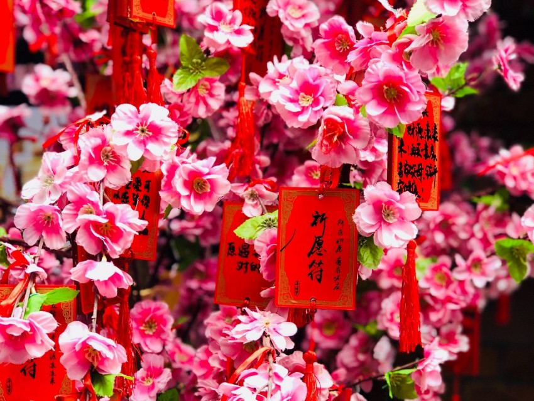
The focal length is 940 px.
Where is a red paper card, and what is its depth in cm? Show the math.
Position in the image: (317, 248)
Edge pixels: (317, 190), (317, 306)
Size in the image = 306 − 190 = 116 px
True size ≈ 9.5 cm
Depth = focal length × true size ÷ size in the image = 940 × 9.5 ÷ 116 = 77.0 cm
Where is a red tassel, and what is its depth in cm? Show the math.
Position in the image: (125, 343)
Edge pixels: (124, 264), (128, 395)
Size in the image = √((128 − 124)² + (395 − 264)²) = 131 px
True size ≈ 10.8 cm
Depth = focal length × true size ÷ size in the image = 940 × 10.8 ÷ 131 = 77.5 cm
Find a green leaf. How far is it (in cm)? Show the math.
Position in the image: (257, 225)
Edge pixels: (235, 234), (277, 216)
Size in the image = √((277 − 235)² + (234 − 216)²) = 46 px
True size ≈ 4.0 cm
Depth = focal length × true size ÷ size in the image = 940 × 4.0 ÷ 46 = 81.7 cm
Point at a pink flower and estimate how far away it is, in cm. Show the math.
Position in the image: (109, 229)
Edge pixels: (76, 239), (144, 220)
Size in the image = √((144 − 76)² + (239 − 220)²) = 71 px
True size ≈ 5.5 cm
Depth = focal length × true size ÷ size in the image = 940 × 5.5 ÷ 71 = 72.8 cm
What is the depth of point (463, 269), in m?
0.993
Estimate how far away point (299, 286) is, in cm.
77.1
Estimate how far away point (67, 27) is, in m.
1.065
